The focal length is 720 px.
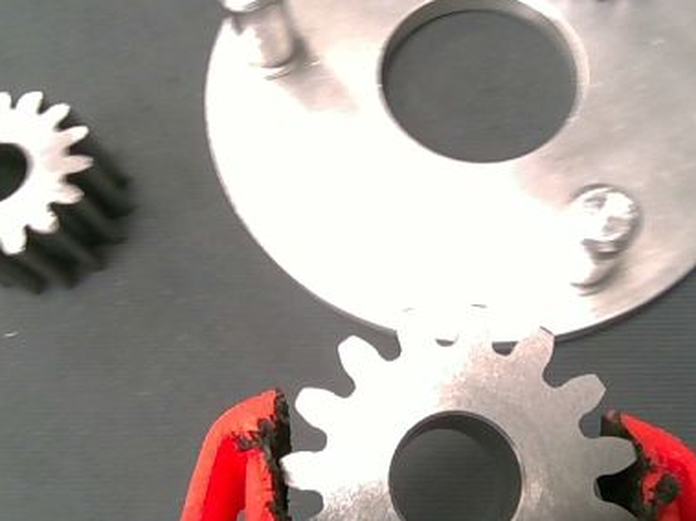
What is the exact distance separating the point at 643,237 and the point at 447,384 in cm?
9.7

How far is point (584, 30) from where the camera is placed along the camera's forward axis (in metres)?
0.176

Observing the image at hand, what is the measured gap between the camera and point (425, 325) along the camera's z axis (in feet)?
0.278

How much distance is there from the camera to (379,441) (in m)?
0.081

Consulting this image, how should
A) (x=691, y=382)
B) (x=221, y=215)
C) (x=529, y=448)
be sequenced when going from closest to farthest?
(x=529, y=448), (x=691, y=382), (x=221, y=215)

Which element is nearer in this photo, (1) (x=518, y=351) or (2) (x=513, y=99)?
(1) (x=518, y=351)

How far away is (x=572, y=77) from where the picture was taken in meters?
0.178

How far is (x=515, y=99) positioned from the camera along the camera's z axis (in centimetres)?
17.8

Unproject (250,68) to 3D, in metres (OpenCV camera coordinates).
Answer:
(-0.024, -0.049, 0.181)

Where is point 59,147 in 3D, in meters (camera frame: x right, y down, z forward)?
(-0.063, -0.025, 0.158)

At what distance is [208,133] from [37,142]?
0.136 ft

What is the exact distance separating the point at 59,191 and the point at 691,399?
0.473 ft

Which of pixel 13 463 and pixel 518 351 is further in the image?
pixel 13 463

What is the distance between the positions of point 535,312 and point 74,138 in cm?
10.9

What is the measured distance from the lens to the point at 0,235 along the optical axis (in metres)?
0.153

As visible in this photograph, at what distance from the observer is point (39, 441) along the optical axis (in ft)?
0.533

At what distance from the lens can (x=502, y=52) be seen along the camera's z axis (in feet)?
0.600

